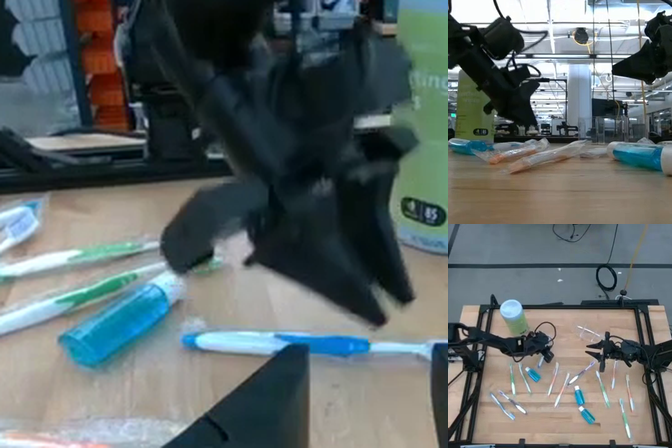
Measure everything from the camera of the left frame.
Work out how far the point at column 401, row 50 is from the camera's viewpoint. Give it in cm. Round it. -> 29 cm
Which one is more in the foreground, the point at column 151, row 236 or the point at column 332, row 94? -> The point at column 332, row 94
Measure the point at column 151, row 236 to the point at column 332, row 94, straight line. Give it in cm. Round it. -> 28 cm
